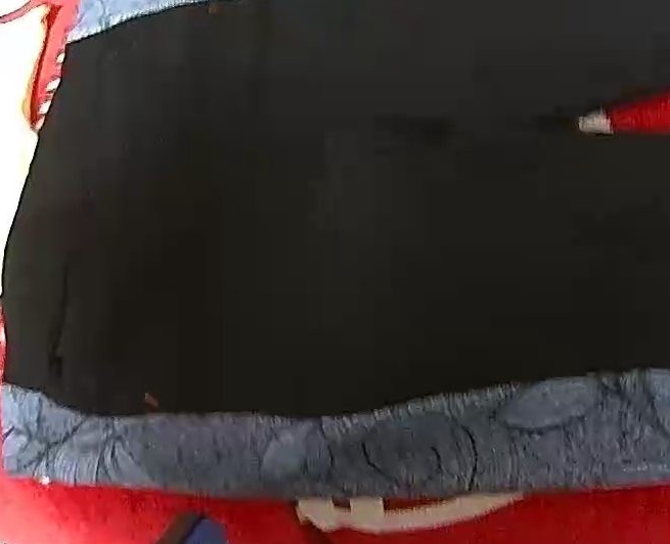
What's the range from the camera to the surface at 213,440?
0.301 metres
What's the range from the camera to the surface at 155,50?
0.398 metres
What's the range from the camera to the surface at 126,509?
0.356 metres
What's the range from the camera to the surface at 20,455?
0.359 metres
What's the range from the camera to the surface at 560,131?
0.272 metres
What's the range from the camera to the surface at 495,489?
0.258 metres
